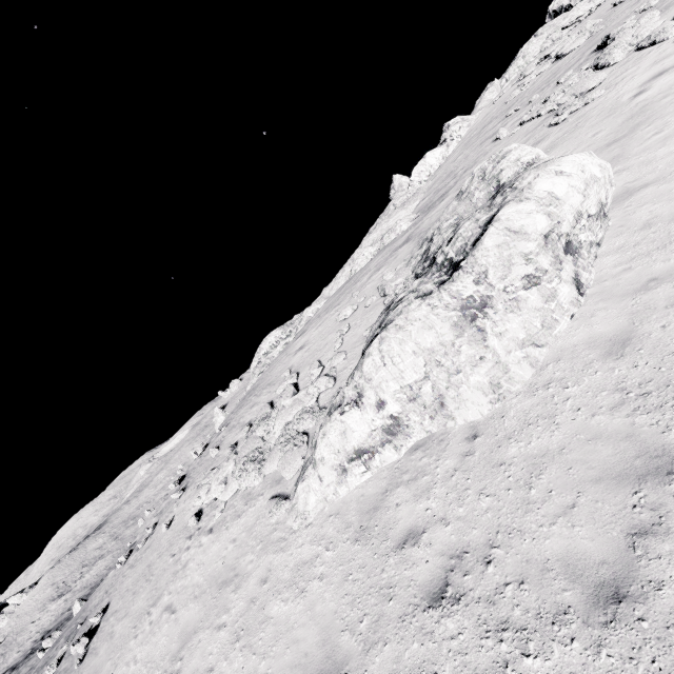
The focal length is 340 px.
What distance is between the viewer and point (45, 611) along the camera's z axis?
5497 centimetres

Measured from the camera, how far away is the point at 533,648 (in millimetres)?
3922

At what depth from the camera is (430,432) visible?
765cm

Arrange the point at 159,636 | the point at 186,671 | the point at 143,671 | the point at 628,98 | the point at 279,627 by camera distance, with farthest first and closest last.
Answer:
the point at 628,98 → the point at 159,636 → the point at 143,671 → the point at 186,671 → the point at 279,627

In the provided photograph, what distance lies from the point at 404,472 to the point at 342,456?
1636mm

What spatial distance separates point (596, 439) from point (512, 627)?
292cm

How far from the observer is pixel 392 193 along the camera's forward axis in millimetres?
34188

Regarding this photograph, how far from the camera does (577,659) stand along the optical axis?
143 inches

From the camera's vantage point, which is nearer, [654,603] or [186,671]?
[654,603]

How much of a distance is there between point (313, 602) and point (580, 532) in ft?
16.2

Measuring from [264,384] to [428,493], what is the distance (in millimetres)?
13866

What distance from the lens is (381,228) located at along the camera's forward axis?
24672 millimetres

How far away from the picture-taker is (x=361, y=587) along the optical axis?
19.9 ft

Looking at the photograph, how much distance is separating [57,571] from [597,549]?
94.0 meters

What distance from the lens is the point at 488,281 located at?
7.68 meters

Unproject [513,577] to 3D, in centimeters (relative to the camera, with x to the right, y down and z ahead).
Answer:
(240, 327, 459)

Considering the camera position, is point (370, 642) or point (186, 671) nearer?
point (370, 642)

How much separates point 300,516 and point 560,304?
7816 mm

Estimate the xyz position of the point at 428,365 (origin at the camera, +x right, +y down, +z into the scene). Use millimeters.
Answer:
(2089, 664, 7727)

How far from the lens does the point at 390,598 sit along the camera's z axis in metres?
5.54

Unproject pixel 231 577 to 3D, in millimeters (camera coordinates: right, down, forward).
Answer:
(-2736, 6220, 8711)

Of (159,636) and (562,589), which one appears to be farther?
(159,636)

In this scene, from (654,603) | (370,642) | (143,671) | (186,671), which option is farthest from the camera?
(143,671)
